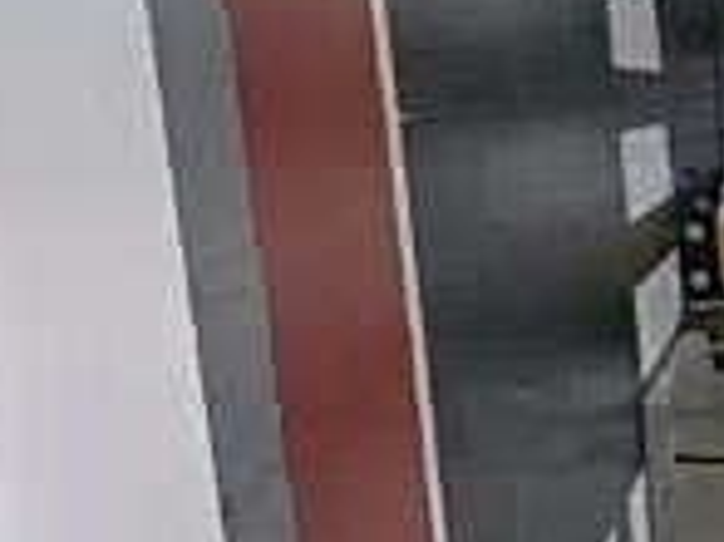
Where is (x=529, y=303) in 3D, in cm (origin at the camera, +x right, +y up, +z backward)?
(65.4, -13.0, -440.2)

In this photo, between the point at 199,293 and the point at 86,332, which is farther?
the point at 199,293

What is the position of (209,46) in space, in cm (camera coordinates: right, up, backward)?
(-31.5, 45.5, -215.8)

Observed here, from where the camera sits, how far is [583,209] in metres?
5.558

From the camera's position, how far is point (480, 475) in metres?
3.639

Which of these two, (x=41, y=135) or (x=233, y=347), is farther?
(x=233, y=347)

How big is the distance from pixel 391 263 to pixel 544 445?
1734mm

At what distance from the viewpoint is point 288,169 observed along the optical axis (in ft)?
8.090

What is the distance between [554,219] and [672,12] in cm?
485.6

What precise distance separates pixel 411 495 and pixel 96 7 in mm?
2689

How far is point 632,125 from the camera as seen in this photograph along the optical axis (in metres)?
7.153

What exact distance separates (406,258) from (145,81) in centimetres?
265.3

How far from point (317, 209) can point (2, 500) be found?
2202 mm

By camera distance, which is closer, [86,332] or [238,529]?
[86,332]

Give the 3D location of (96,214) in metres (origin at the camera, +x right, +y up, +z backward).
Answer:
(-0.118, 0.025, -0.460)

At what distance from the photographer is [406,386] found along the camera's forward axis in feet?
10.085

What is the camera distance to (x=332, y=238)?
8.722 feet

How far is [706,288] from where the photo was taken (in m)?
8.754

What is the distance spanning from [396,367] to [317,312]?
20.72 inches

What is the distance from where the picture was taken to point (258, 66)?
7.742 feet

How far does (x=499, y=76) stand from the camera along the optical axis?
166.09 inches
